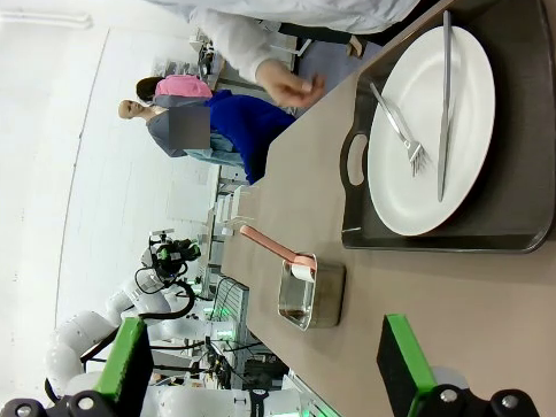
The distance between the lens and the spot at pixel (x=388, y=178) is 55.1 centimetres.
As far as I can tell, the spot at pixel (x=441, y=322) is 42.1 centimetres from the camera.
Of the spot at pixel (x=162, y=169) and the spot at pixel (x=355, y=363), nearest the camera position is the spot at pixel (x=355, y=363).
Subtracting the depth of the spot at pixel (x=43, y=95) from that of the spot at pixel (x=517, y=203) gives -357.8 centimetres.
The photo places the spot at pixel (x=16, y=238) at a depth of 384.9 centimetres.
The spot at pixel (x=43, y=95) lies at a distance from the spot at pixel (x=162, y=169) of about 159.3 centimetres.
